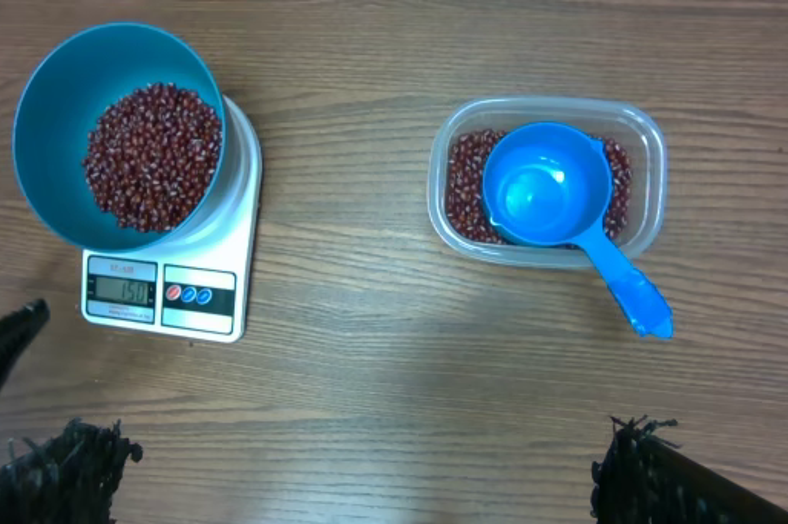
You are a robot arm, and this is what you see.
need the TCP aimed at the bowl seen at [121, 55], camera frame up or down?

up

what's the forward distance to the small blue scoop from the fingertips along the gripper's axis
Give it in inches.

12.4 in

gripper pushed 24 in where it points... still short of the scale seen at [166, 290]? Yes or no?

no

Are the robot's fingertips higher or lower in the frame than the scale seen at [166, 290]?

lower

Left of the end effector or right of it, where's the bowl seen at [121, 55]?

left

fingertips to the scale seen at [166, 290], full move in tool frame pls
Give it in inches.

left by 7.0 in, then down by 4.9 in, then forward by 12.5 in

